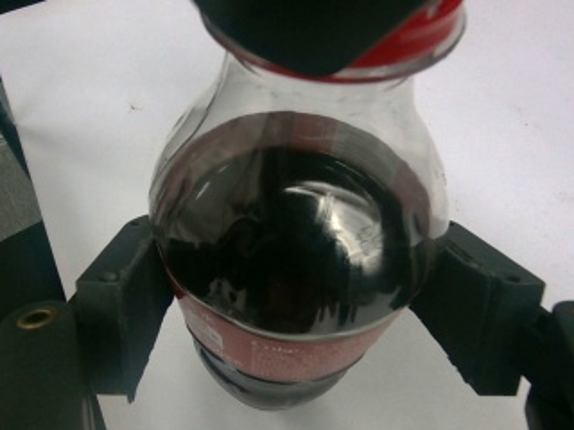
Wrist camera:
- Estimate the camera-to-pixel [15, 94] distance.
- 282 millimetres
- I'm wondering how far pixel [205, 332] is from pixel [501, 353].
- 59 millimetres
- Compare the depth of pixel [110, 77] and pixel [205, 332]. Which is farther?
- pixel [110, 77]
